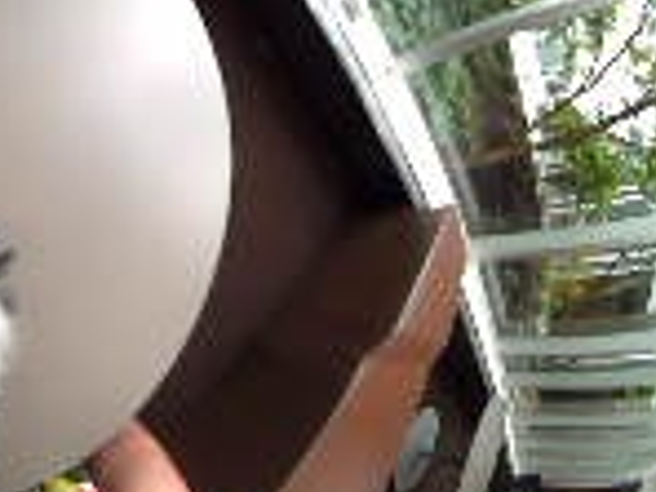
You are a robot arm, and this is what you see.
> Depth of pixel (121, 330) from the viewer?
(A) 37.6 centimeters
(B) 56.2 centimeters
(A) 37.6 centimeters
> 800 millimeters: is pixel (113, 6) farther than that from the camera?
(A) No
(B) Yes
(A) No
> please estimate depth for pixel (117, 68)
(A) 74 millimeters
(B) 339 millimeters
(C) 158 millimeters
(B) 339 millimeters
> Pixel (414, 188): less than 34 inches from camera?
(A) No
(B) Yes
(A) No
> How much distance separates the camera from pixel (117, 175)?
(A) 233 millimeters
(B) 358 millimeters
(B) 358 millimeters
